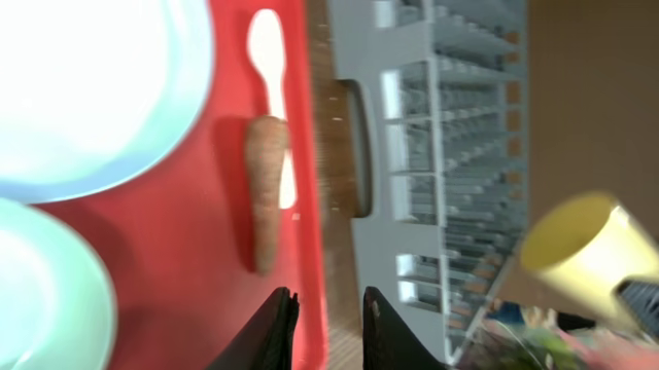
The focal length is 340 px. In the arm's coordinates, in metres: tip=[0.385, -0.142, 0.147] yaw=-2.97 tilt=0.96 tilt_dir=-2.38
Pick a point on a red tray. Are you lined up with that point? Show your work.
Red tray: at (166, 226)
Spot straight below the gripper: (123, 244)
Error right in the image ≈ 0.026 m
Error up in the image ≈ 0.009 m
Image right, in the arm's axes = (cos(yaw), sin(yaw)) = (cos(-2.97), sin(-2.97)) = (-0.985, -0.171)
Image up, in the arm's axes = (-sin(yaw), cos(yaw)) = (0.171, -0.985)
Move = error right · image right + error up · image up = 0.026 · (-0.985, -0.171) + 0.009 · (0.171, -0.985) = (-0.024, -0.013) m
Target = tip + move = (0.385, -0.142) + (-0.024, -0.013) = (0.361, -0.155) m
Distance to move = √((-0.024)² + (-0.013)²) = 0.027 m
Lined up (within 0.02 m)? 0.027 ≥ 0.02, so no
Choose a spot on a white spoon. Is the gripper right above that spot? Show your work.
White spoon: at (266, 50)
Spot straight below the gripper: (123, 244)
Error right in the image ≈ 0.095 m
Error up in the image ≈ 0.144 m
Image right, in the arm's axes = (cos(yaw), sin(yaw)) = (cos(-2.97), sin(-2.97)) = (-0.985, -0.171)
Image up, in the arm's axes = (-sin(yaw), cos(yaw)) = (0.171, -0.985)
Move = error right · image right + error up · image up = 0.095 · (-0.985, -0.171) + 0.144 · (0.171, -0.985) = (-0.069, -0.158) m
Target = tip + move = (0.385, -0.142) + (-0.069, -0.158) = (0.316, -0.300) m
Distance to move = √((-0.069)² + (-0.158)²) = 0.172 m
Lined up (within 0.02 m)? 0.172 ≥ 0.02, so no
